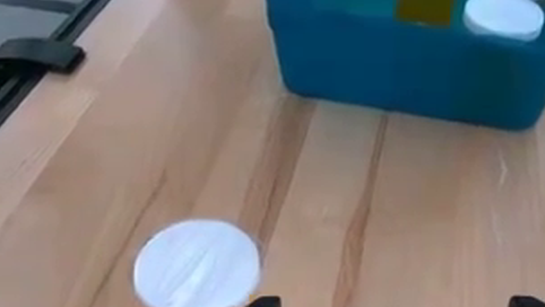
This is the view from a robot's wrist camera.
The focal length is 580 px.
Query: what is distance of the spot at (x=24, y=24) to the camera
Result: about 2061 mm
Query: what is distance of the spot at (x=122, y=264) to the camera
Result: about 295 mm
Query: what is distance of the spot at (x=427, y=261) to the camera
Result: about 286 mm
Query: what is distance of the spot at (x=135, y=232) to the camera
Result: about 309 mm
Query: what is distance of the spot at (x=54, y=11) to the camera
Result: about 2122 mm
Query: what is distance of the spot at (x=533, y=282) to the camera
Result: about 272 mm
